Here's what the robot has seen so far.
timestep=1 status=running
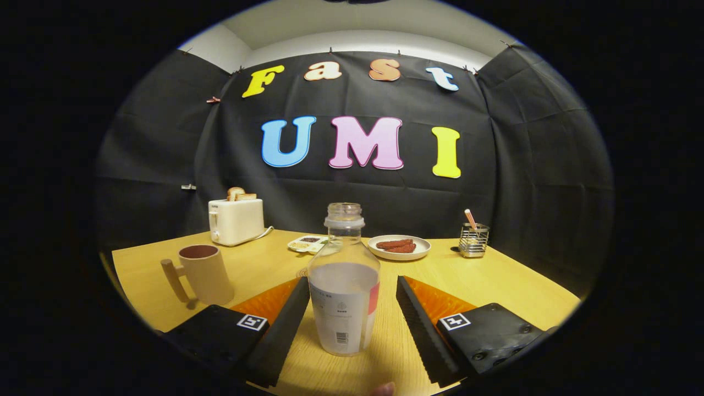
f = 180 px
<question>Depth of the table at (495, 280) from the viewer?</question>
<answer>The distance from the camera to the table at (495, 280) comes out to 281 mm.</answer>
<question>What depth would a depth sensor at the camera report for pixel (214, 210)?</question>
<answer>From the viewpoint of this photo, pixel (214, 210) is 460 mm away.</answer>
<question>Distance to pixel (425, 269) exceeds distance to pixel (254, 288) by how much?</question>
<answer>From the camera, pixel (425, 269) is more distant than pixel (254, 288) by 125 mm.</answer>
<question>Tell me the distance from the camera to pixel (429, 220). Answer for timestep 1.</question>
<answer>In camera coordinates, pixel (429, 220) has a depth of 788 mm.</answer>
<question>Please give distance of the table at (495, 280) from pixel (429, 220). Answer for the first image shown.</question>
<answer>The distance of the table at (495, 280) from pixel (429, 220) is about 520 mm.</answer>
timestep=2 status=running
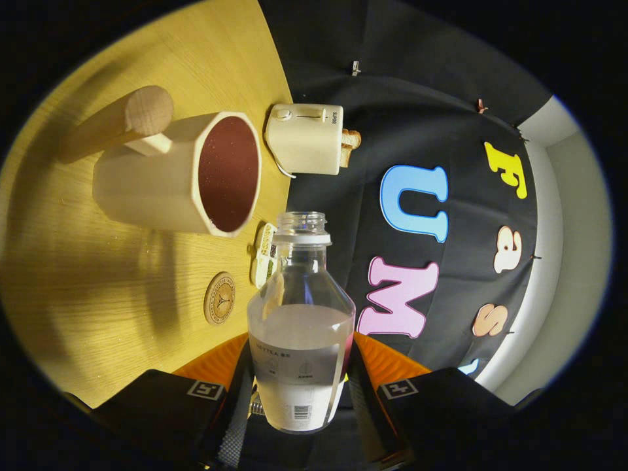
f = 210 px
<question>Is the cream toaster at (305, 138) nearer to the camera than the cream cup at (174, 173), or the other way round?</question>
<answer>Measured from the camera, the closer of the cream cup at (174, 173) and the cream toaster at (305, 138) is the cream cup.</answer>
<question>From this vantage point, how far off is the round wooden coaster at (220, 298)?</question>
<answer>In camera coordinates, the round wooden coaster at (220, 298) has a depth of 276 mm.</answer>
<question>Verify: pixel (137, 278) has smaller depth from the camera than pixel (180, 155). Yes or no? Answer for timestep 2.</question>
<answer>no</answer>
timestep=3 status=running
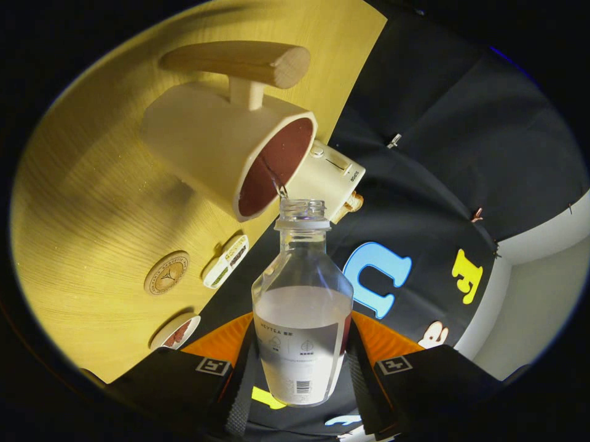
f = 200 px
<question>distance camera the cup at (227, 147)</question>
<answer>Relative to the camera, the cup at (227, 147) sits at a depth of 83 mm.</answer>
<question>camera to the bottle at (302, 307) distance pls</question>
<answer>Measured from the camera, the bottle at (302, 307) is 94 mm away.</answer>
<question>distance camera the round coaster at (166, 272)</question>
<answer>In this image, the depth of the round coaster at (166, 272) is roughly 231 mm.</answer>
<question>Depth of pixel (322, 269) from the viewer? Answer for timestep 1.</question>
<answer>The depth at pixel (322, 269) is 126 mm.</answer>
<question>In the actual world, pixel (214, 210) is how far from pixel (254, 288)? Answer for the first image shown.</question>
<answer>Going straight from pixel (214, 210) to pixel (254, 288) covers 376 mm.</answer>
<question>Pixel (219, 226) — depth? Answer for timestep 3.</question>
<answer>As far as I can tell, pixel (219, 226) is 334 mm from the camera.</answer>
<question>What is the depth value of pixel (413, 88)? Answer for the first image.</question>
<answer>Seen from the camera, pixel (413, 88) lies at a depth of 757 mm.</answer>
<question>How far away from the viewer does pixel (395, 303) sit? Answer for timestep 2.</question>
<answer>Pixel (395, 303) has a depth from the camera of 730 mm.</answer>
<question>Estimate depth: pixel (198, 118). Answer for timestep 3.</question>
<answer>From the lens, pixel (198, 118) is about 87 mm away.</answer>
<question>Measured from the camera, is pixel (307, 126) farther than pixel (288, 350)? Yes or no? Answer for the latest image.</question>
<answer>yes</answer>
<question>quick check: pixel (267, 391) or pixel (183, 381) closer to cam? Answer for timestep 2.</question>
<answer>Of pixel (267, 391) and pixel (183, 381), the lower depth value goes to pixel (183, 381).</answer>
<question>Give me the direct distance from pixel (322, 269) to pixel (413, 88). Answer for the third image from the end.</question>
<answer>Pixel (413, 88) lies at a distance from pixel (322, 269) of about 1072 mm.</answer>
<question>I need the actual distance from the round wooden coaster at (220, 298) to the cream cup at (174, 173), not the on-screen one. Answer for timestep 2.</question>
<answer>The distance separating the round wooden coaster at (220, 298) and the cream cup at (174, 173) is roughly 254 mm.</answer>
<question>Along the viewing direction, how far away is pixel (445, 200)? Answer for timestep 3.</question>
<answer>Pixel (445, 200) is at a depth of 948 mm.</answer>
